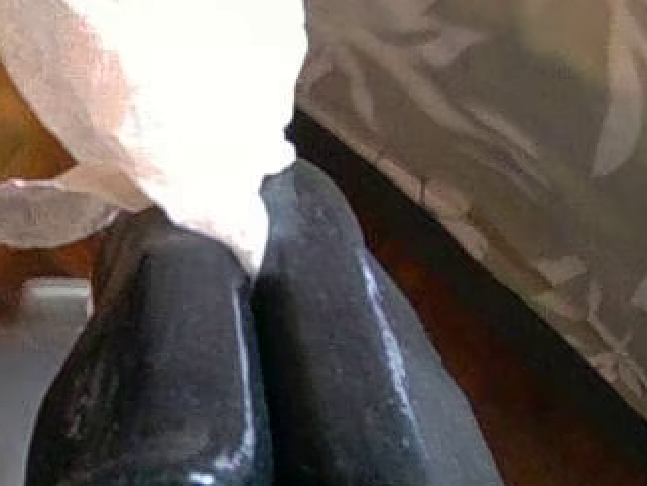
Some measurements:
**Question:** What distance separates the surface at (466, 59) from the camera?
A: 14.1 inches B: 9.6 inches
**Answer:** A

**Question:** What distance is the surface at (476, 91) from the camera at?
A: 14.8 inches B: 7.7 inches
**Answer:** A

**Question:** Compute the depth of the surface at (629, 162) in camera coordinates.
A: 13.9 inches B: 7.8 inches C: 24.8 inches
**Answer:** A

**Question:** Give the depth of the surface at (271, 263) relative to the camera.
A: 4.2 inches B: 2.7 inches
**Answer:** B

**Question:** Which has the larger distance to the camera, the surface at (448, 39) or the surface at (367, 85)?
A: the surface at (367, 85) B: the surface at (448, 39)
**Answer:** A

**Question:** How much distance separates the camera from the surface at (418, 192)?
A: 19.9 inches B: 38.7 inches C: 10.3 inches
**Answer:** A

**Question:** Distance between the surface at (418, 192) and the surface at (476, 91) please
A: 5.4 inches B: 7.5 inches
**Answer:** A

